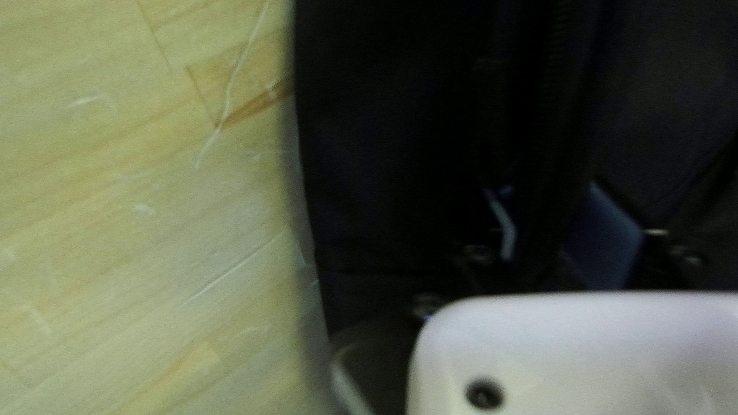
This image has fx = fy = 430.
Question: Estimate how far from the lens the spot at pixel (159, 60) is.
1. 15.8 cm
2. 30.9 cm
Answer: 1. 15.8 cm

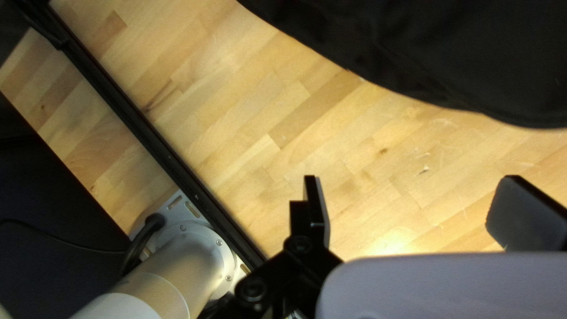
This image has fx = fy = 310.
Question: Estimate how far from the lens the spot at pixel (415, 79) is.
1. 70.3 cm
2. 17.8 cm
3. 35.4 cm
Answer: 3. 35.4 cm

